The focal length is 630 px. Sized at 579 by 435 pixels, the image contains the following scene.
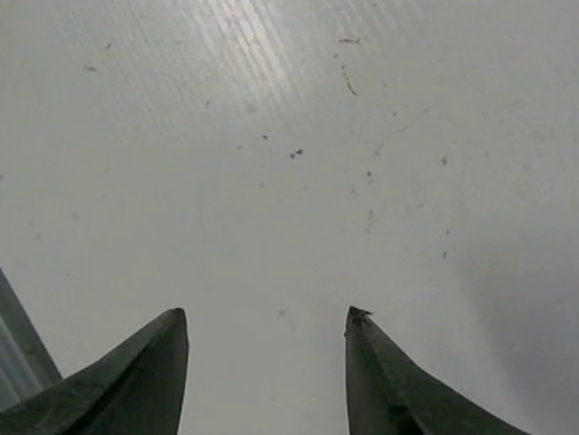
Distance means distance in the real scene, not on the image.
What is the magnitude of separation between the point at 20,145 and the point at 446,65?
0.699ft

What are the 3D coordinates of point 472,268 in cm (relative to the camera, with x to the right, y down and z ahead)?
(7.7, 2.2, 26.7)

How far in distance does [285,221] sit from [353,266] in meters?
0.037

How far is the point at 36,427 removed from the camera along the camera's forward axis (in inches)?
3.17

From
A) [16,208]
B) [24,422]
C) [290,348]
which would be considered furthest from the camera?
[16,208]

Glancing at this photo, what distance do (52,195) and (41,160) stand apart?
0.73 inches

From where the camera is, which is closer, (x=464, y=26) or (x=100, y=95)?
(x=464, y=26)

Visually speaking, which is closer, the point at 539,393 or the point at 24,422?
the point at 24,422

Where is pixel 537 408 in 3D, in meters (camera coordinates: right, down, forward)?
(0.108, 0.083, 0.269)

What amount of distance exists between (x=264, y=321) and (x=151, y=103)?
0.377ft

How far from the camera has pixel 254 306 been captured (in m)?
0.301

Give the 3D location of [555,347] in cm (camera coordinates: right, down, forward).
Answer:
(11.2, 5.4, 26.2)

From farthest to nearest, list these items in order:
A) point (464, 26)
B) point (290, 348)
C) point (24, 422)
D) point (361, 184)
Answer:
point (290, 348)
point (361, 184)
point (464, 26)
point (24, 422)

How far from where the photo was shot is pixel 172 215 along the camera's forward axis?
30.5cm

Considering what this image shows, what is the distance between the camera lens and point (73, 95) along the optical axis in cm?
30.9

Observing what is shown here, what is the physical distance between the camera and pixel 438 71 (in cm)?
25.6

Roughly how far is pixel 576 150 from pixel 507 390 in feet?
0.347

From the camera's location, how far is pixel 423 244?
0.271 metres

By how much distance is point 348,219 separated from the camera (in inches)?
10.99

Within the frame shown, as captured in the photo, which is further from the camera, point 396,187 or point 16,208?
point 16,208

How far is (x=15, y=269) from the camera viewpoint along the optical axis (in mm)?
340

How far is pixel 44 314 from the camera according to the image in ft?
1.117

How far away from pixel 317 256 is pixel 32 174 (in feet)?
0.507
